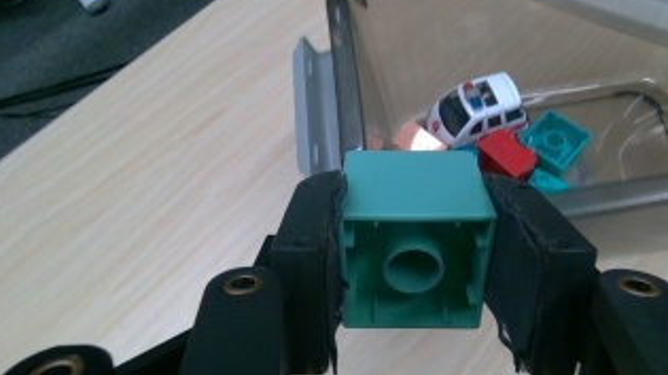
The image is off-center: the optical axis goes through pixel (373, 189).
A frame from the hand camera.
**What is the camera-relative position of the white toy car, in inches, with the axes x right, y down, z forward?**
[2.6, -1.9, 11.2]

